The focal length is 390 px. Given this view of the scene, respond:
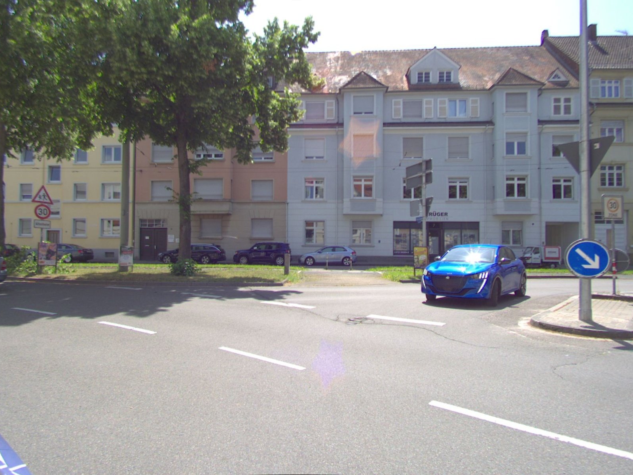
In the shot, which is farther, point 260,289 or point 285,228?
point 285,228

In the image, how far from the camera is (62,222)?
32473mm

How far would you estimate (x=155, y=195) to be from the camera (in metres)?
32.5

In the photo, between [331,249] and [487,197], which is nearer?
[331,249]

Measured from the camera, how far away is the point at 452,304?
9060 millimetres

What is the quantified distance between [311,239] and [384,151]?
352 inches

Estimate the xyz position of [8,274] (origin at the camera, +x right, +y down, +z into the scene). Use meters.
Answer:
(-8.37, 0.97, 10.35)

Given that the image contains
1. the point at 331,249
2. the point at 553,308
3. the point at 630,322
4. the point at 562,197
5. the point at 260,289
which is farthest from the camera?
the point at 562,197

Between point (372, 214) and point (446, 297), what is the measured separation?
21.9 metres

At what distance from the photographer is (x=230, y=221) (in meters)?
32.1

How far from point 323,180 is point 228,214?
8.26 metres

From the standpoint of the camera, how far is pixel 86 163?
32.6 metres

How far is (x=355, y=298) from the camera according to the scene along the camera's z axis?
382 inches

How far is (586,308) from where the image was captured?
8.55m

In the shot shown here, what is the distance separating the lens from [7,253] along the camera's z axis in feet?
34.4

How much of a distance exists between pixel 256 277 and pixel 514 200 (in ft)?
79.9

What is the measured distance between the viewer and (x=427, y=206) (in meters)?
16.2

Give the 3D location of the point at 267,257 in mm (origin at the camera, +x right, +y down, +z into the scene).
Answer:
(-3483, 1395, 27518)

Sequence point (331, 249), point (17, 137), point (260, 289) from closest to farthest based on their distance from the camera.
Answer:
1. point (260, 289)
2. point (17, 137)
3. point (331, 249)

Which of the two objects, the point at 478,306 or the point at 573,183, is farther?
the point at 573,183

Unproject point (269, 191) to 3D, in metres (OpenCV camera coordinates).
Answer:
(-3.89, -3.63, 32.18)

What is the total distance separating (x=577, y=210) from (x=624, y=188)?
384cm

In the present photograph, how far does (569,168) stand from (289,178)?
21.7 metres
